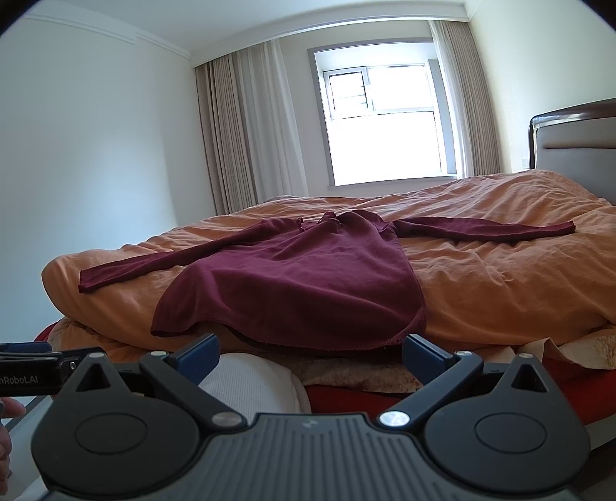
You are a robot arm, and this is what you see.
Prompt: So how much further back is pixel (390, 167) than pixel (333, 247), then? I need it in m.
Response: ~2.69 m.

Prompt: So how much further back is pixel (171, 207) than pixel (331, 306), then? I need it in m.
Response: ~2.14 m.

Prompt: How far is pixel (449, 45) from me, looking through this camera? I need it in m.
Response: ~2.10 m.

